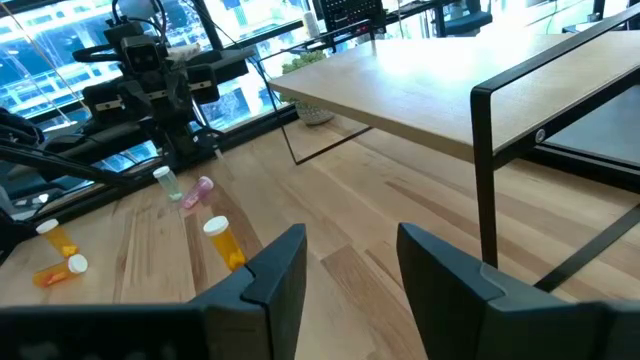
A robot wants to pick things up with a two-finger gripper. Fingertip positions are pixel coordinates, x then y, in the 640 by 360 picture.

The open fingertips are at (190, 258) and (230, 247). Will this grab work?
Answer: No

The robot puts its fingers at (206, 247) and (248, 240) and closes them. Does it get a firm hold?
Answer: Yes

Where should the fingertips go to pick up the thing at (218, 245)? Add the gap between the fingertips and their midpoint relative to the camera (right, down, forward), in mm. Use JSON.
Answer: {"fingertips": [[206, 256], [245, 233]], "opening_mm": 47, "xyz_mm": [-112, 72, 362]}

